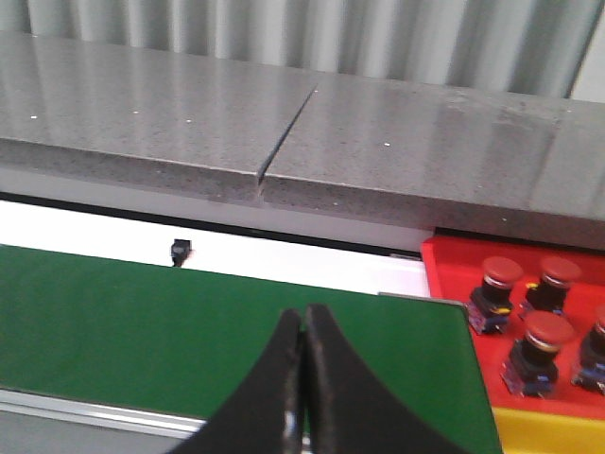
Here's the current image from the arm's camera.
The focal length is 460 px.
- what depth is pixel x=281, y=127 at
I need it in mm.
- 710 millimetres
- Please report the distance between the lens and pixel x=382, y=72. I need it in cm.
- 108.9 centimetres
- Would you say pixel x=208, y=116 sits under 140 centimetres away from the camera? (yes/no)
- yes
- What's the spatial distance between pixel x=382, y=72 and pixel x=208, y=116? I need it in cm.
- 52.9 centimetres
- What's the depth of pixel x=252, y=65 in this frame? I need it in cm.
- 107.2 centimetres
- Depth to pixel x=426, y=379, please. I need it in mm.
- 336 millimetres
